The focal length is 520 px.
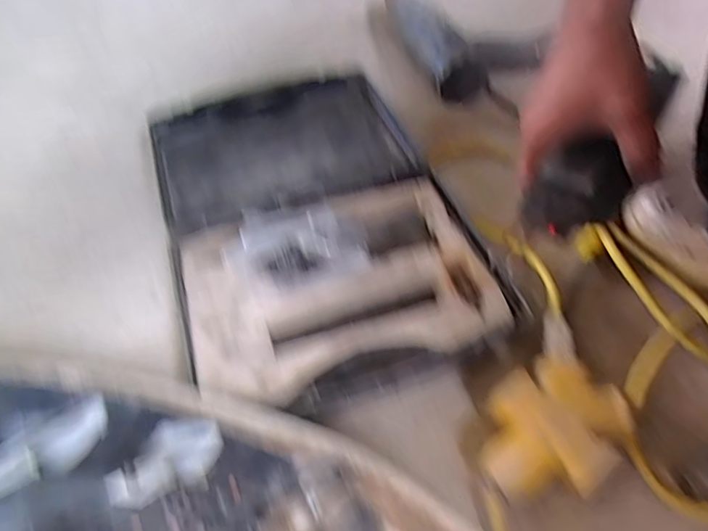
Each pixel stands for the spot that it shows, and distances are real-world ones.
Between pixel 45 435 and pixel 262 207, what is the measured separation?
0.917ft

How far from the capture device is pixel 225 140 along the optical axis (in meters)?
0.64

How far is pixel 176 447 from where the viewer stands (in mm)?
390

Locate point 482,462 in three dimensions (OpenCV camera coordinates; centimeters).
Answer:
(9.2, 14.3, 38.5)

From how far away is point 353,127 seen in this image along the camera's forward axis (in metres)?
0.68

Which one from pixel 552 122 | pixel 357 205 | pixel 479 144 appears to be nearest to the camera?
pixel 552 122

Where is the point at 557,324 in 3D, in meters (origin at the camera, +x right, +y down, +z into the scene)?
(0.167, 0.049, 0.444)

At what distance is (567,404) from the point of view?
1.304 feet

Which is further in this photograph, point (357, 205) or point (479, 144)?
point (479, 144)

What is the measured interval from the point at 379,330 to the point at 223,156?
0.32 m

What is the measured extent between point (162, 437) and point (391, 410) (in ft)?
0.60

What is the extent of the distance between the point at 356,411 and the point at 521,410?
4.91 inches

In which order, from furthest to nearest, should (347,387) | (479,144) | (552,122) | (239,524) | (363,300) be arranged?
1. (479,144)
2. (363,300)
3. (347,387)
4. (552,122)
5. (239,524)

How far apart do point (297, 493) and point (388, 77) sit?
0.68 metres

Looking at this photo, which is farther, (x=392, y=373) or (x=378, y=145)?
(x=378, y=145)

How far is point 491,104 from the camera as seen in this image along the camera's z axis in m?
0.69

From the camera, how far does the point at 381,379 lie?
0.43m

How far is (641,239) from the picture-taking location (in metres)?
0.48

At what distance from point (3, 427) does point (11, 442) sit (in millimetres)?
14

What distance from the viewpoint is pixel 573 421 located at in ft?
1.28

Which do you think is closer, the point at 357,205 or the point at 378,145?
the point at 357,205

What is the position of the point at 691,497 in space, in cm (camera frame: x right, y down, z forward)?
(23.0, 15.9, 37.4)

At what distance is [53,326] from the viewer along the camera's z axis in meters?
0.49
